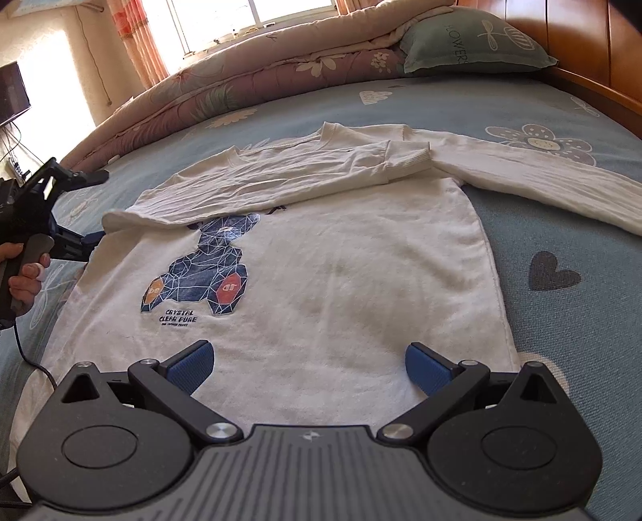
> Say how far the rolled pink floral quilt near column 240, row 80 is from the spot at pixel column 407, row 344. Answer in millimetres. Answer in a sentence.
I get 936mm.
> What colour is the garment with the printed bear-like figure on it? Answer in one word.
White
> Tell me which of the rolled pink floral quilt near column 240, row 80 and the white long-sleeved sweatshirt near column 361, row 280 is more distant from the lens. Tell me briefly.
Probably the rolled pink floral quilt.
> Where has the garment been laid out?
It is spread out on a bed covered with a blue patterned sheet.
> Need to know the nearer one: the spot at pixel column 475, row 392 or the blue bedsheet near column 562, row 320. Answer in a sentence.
It looks like the spot at pixel column 475, row 392 is nearer.
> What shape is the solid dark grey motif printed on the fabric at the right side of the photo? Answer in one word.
Heart
